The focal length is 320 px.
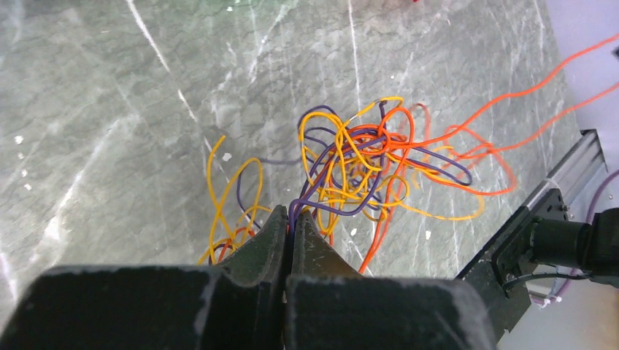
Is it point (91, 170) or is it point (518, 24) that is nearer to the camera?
point (91, 170)

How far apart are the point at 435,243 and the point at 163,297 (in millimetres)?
379

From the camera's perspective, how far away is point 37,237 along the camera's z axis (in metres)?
0.194

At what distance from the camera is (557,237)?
1.359 ft

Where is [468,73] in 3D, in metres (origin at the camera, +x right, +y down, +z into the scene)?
(0.207, -0.135, 0.406)

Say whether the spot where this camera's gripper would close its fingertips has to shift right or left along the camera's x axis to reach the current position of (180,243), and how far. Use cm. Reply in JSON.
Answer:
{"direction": "left", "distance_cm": 8.9}

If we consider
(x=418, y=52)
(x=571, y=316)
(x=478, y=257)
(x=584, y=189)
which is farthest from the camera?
(x=584, y=189)

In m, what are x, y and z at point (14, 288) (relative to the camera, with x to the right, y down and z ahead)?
(-0.177, 0.067, 0.188)

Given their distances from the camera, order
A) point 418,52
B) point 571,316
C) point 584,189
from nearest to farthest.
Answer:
point 418,52 < point 571,316 < point 584,189

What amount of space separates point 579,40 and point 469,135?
33.6cm

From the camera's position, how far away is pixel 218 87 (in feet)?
0.822

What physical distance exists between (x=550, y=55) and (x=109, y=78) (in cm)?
63.1

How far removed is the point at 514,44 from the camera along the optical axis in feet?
1.521

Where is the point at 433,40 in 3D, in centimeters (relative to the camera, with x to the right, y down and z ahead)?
(15.0, -16.4, 37.6)

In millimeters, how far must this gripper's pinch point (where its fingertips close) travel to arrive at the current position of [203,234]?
122

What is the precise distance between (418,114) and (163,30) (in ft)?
0.882

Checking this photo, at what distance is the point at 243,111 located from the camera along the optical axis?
26.0 centimetres

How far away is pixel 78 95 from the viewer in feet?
0.676

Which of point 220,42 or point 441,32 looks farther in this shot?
point 441,32

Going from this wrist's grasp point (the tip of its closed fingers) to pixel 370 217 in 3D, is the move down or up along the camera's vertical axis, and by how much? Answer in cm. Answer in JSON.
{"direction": "down", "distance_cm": 2.4}

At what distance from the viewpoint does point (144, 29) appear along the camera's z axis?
22.6cm

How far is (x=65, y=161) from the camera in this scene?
0.202m

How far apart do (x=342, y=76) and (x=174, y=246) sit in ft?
0.707

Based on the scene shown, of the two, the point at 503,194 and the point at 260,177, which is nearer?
the point at 260,177

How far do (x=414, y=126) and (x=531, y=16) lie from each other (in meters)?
0.330

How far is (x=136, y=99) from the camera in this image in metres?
0.222

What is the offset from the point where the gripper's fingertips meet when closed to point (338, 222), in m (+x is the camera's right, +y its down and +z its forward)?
(0.034, 0.026, 0.153)
